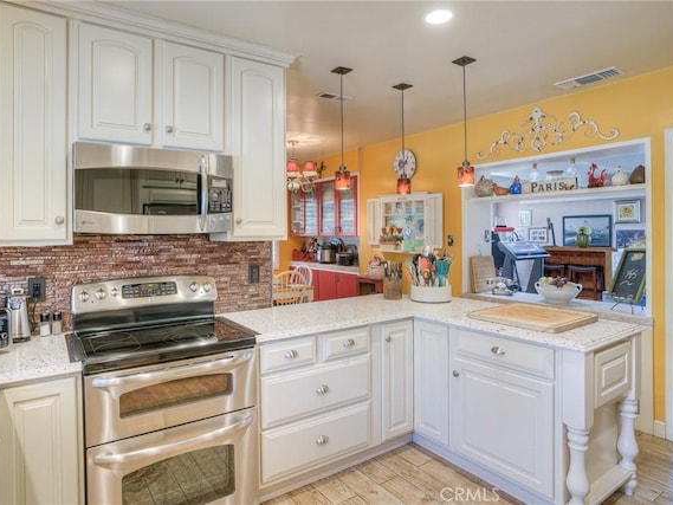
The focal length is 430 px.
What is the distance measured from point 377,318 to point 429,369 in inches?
18.5

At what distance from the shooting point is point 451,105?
3651 millimetres

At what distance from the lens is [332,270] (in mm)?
5945

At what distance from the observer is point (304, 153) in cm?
605

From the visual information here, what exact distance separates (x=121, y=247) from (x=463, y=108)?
2.93 meters

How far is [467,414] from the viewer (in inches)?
94.1

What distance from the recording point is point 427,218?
14.7ft

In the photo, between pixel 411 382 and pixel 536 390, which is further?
pixel 411 382

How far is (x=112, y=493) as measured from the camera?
169 centimetres

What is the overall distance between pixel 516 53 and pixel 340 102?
1.43m

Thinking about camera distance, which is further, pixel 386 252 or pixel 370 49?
pixel 386 252

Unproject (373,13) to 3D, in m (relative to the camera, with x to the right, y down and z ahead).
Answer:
(0.18, -1.18, 2.11)

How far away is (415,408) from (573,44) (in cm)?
235

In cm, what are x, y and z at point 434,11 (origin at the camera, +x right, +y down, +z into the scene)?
(48, -117, 209)

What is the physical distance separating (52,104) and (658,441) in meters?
4.05

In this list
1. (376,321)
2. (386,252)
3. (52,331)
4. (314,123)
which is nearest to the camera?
(52,331)

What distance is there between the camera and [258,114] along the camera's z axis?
8.16 ft

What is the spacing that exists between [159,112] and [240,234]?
0.76 meters

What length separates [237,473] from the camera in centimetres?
200

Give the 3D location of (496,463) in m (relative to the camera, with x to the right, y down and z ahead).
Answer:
(0.83, 1.10, 2.25)

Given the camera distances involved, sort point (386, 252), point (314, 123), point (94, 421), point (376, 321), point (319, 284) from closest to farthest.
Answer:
point (94, 421), point (376, 321), point (314, 123), point (386, 252), point (319, 284)

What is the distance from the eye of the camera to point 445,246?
443 centimetres

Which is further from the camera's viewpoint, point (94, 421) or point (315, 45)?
point (315, 45)
